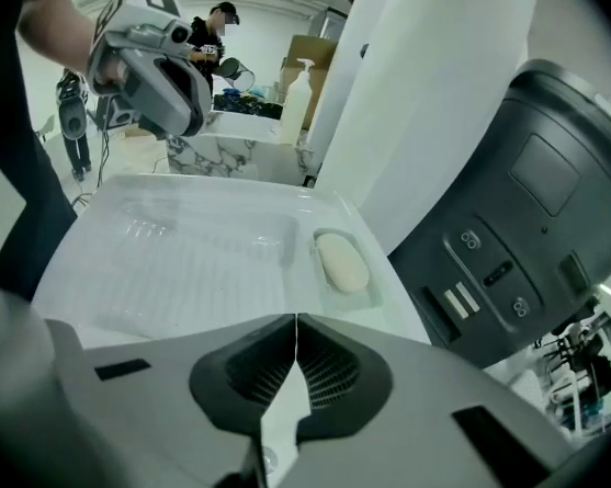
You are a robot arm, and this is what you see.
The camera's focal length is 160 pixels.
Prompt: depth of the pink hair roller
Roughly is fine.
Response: No pink hair roller in view.

Prompt: Point to the soap dish.
Response: (x=341, y=263)

